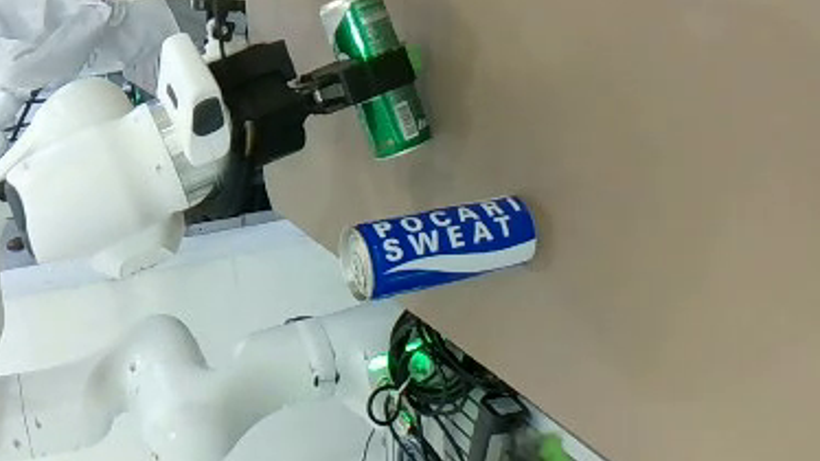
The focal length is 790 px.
Operator: Do you know how wide the blue can at (426, 249) is? (Unit: centimetres) Leave out the unit.
Robot: 4.7
Operator: I'd like to know the distance between the green can at (356, 23) and the blue can at (426, 249). (Unit: centimetres) Leave out the unit.
Robot: 19.0
Operator: Could you tell me how long the blue can at (426, 249) is in the real world? (Unit: centimetres) Leave out the unit.
Robot: 13.8
